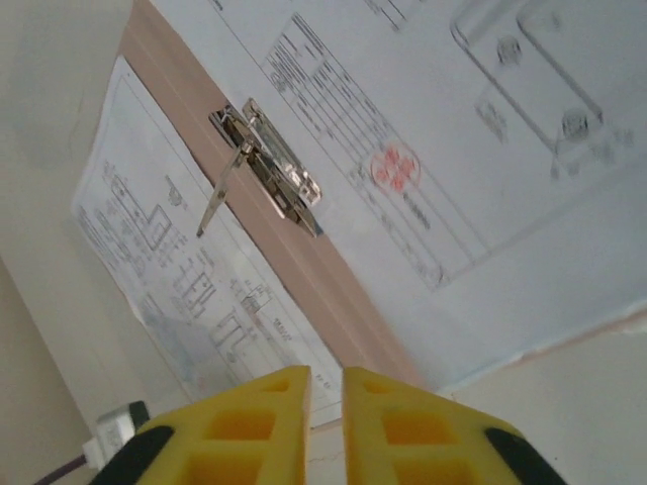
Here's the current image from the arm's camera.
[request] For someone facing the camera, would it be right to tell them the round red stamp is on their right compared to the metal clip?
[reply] no
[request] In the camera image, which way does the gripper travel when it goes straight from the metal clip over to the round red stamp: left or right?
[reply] right
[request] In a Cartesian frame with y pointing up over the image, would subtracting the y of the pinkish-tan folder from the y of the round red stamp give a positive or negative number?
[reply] positive
